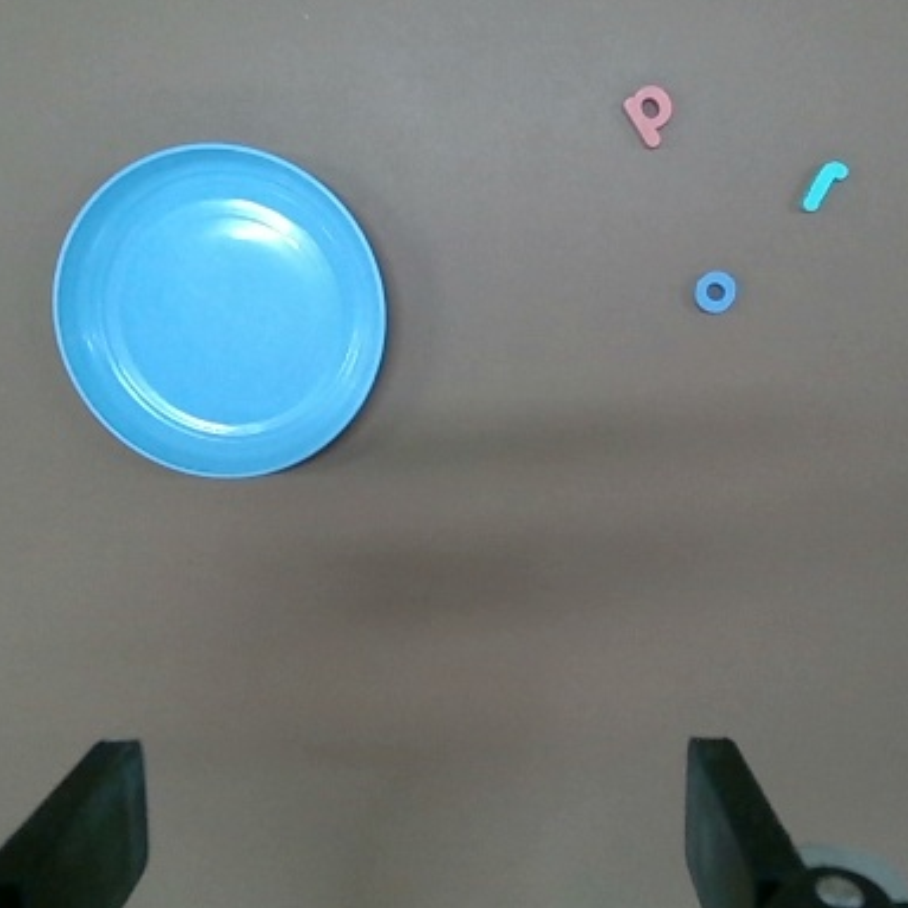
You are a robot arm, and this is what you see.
approach-axis distance from the fingertips to the blue plate seen at [219, 292] - 40.4 cm.
sideways move to the blue plate seen at [219, 292] - Left 14.7 cm.
vertical fingertip jog to the blue plate seen at [219, 292] in wrist frame - Up 9.9 cm.
